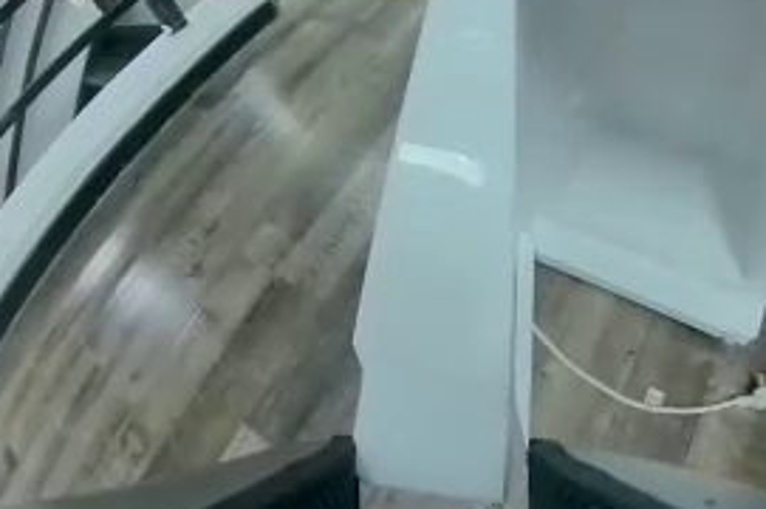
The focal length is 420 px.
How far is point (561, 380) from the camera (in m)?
0.461
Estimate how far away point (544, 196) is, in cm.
50.4
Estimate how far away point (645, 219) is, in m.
0.468
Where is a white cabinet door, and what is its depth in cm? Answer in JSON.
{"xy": [448, 216], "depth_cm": 12.6}
